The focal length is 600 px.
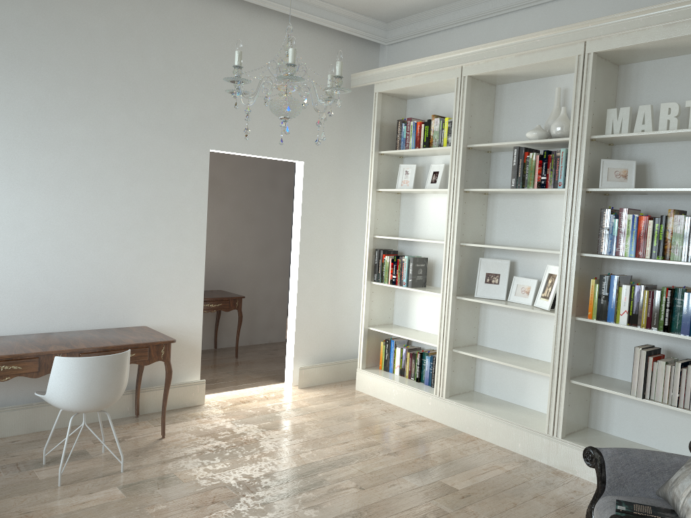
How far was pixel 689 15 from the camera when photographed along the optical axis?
127 inches

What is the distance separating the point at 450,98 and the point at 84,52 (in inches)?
111

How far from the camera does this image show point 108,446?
378cm

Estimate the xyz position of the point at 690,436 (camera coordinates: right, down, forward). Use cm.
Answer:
(207, 106, 359)

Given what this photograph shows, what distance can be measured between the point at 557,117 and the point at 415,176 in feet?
4.88

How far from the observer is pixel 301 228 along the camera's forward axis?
5.29 metres

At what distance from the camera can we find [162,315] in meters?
4.54

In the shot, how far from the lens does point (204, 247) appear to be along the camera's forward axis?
4.71 metres

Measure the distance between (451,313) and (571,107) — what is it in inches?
66.5

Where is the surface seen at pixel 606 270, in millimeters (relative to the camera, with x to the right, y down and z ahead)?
(1741, 79, 3995)

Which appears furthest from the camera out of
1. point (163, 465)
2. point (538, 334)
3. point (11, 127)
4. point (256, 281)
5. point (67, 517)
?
point (256, 281)

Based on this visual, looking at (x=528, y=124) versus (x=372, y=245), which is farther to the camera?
(x=372, y=245)

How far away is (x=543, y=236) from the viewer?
4.35 metres

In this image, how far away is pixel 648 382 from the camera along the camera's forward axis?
3.48 meters

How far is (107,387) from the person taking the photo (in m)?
3.28

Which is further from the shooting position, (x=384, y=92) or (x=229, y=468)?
(x=384, y=92)

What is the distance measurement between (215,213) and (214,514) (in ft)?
13.2

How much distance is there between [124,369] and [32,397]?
110 cm

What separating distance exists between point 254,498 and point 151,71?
9.86 ft

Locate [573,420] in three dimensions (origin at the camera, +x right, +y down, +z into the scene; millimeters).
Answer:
(1511, 1069, 3960)

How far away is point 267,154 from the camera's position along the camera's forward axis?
4999 mm

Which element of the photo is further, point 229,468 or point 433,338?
point 433,338

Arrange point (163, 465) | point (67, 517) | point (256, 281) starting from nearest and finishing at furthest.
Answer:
point (67, 517), point (163, 465), point (256, 281)
